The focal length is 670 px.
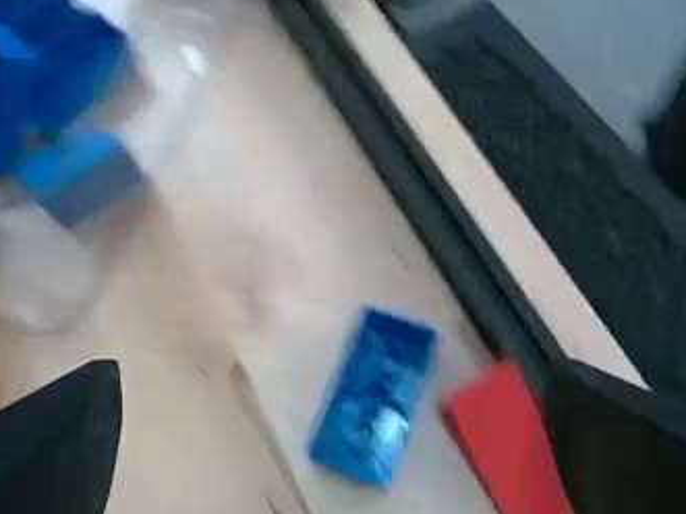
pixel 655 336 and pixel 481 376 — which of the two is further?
pixel 655 336

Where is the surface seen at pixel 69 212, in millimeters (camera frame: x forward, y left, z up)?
(306, 130, 21)

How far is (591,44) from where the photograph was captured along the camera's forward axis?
136.5 cm

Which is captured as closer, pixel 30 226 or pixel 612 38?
pixel 30 226

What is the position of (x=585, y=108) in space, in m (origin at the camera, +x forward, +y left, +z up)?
(0.644, -0.219, 0.135)

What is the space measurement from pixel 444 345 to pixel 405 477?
0.057 m

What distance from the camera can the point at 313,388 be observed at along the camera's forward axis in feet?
0.922

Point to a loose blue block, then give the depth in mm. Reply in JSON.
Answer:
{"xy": [374, 394], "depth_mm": 260}

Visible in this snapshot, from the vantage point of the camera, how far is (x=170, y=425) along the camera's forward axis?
278 mm

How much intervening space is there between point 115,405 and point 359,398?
166mm

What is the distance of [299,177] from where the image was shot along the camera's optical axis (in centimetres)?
32.1

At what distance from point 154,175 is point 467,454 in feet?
0.637

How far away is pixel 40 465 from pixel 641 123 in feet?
4.450

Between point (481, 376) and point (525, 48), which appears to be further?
point (525, 48)

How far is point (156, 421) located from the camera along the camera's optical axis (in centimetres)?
27.9

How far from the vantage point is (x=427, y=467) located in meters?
0.267

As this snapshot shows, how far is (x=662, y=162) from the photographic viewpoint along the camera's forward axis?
3.761 feet

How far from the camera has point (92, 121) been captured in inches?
13.38
